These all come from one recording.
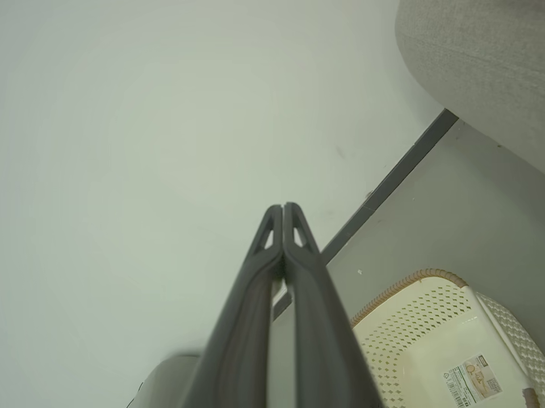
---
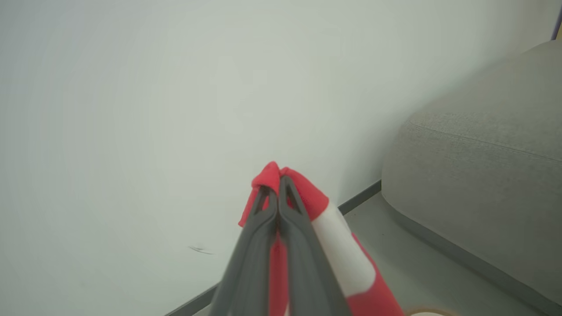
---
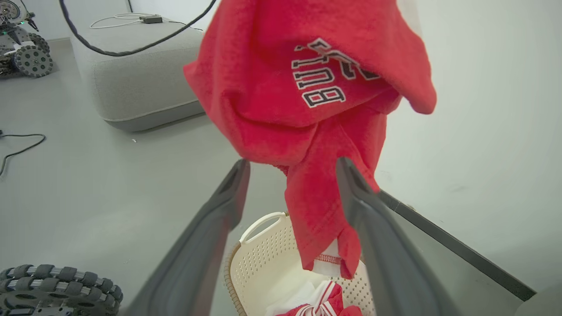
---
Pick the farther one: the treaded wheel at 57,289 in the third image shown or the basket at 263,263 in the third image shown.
the basket
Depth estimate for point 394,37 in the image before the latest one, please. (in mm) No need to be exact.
512 millimeters
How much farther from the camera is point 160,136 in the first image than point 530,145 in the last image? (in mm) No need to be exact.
178 millimeters
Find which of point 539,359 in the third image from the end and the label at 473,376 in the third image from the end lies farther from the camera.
the label at 473,376 in the third image from the end
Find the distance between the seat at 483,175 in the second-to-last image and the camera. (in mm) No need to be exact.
337 millimeters
